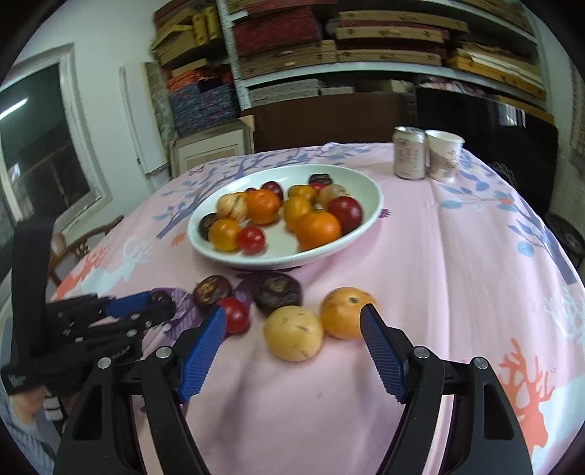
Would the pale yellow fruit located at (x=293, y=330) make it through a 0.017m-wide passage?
No.
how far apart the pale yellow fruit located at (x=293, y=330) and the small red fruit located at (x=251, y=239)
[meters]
0.118m.
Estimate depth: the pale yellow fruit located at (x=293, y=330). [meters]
0.140m.
